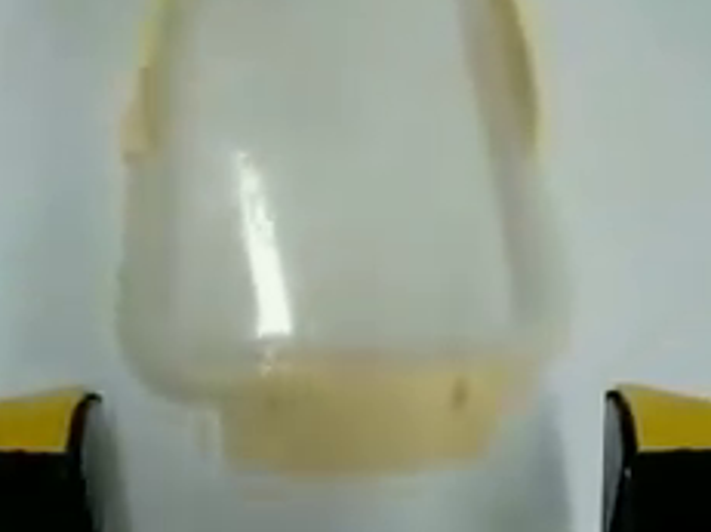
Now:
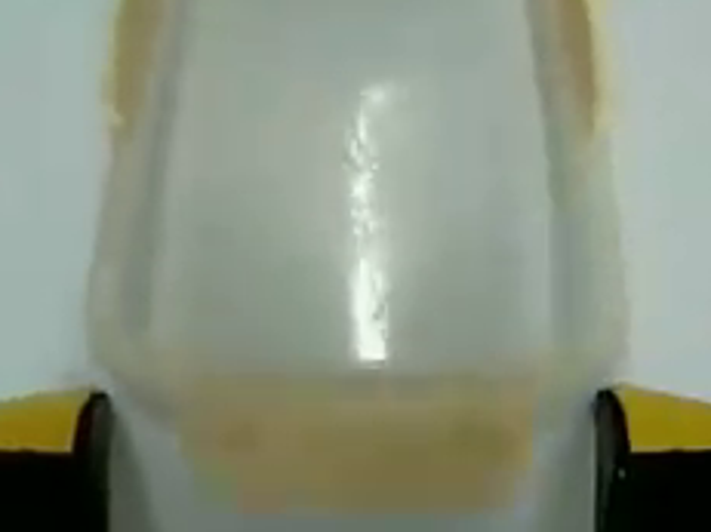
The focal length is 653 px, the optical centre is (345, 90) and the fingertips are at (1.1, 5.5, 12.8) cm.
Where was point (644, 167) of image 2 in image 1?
[576, 186]
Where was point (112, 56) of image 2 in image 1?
[137, 97]
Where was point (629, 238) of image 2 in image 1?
[567, 243]
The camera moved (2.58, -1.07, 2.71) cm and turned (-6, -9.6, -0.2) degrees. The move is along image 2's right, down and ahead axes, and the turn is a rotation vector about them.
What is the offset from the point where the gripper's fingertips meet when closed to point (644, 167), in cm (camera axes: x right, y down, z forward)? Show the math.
In image 1: (576, 186)
Lens distortion: too large to triangulate
Depth by eye ≈ 14.7 cm
Right of the camera ≈ 7.3 cm
Down from the camera ≈ 1.9 cm
Offset = (right, down, depth) - fingertips = (7.3, 1.9, 14.7) - (1.1, 5.5, 12.8) = (6.2, -3.6, 1.9) cm
Between the fingers? no
